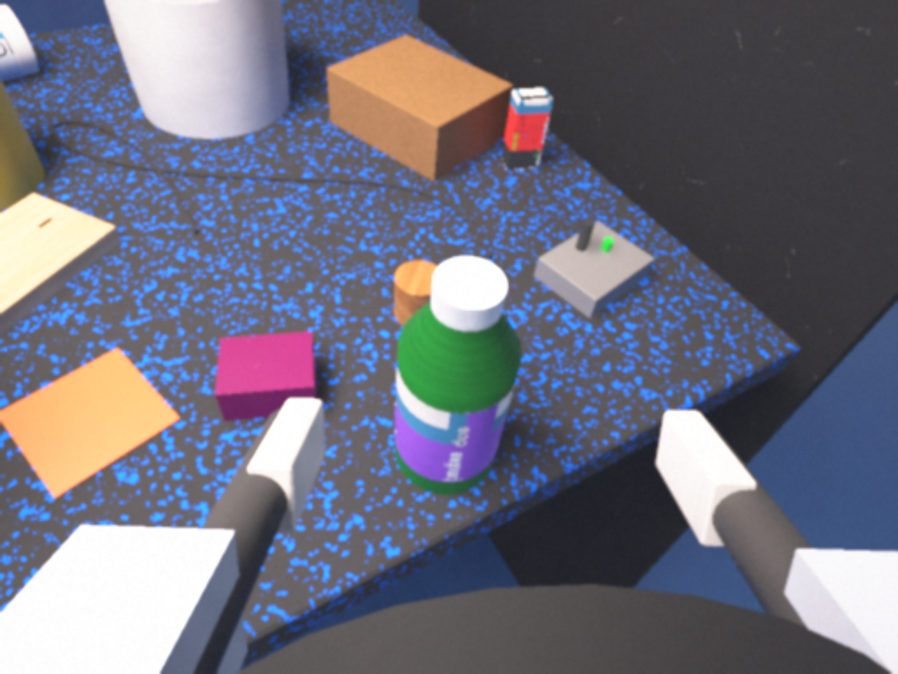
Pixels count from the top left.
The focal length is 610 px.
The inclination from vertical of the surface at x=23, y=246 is 90 deg.
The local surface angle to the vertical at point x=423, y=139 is 0 deg.
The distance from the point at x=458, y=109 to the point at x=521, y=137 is 58mm.
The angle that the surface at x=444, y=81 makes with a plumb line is 90 deg.
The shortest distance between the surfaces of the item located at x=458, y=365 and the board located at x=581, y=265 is 118mm.
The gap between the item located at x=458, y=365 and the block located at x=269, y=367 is 49mm.
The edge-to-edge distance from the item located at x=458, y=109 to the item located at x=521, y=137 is 19mm.
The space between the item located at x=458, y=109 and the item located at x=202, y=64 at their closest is 43mm.
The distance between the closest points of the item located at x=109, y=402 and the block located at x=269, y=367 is 24mm.
